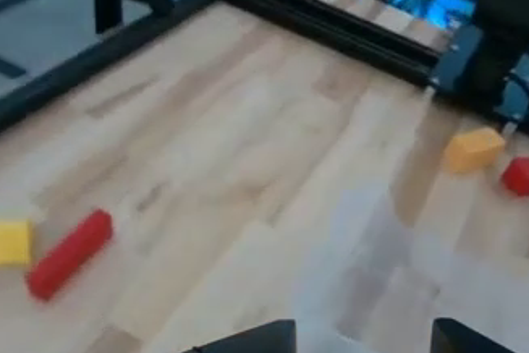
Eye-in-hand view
Q1. To grab the yellow cube at pixel (7, 237) from the side while staying clear of the red bar, approach from its right or left side, camera's view? Format: JSON
A1. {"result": "left"}

Q2. Wiping the photo from its right edge toward its left edge, which gets reached sooner, the yellow cube at pixel (7, 237) or the red bar? Format: JSON
A2. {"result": "the red bar"}

